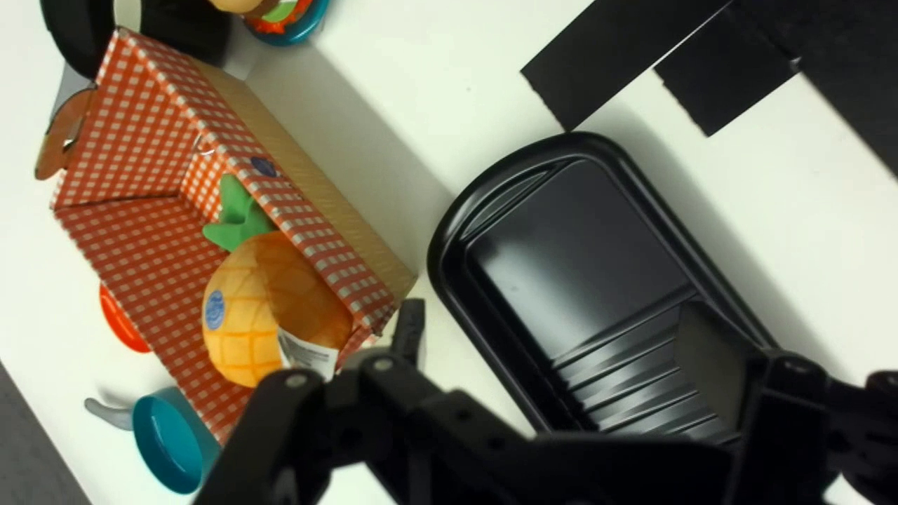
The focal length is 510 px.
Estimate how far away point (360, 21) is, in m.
0.361
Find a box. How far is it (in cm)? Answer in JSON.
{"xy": [151, 204], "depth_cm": 44.3}
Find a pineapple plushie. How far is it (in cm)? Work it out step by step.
Position in the image: (276, 314)
Edge pixels: (216, 367), (321, 279)
Size in pixels = √((321 − 216)² + (367 − 279)²) = 137 px
Actual size ≈ 7.5 cm
Distance from the camera = focal length × actual size ÷ size in pixels = 510 × 7.5 ÷ 137 = 27.9 cm
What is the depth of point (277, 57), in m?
0.398
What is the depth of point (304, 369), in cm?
11.4
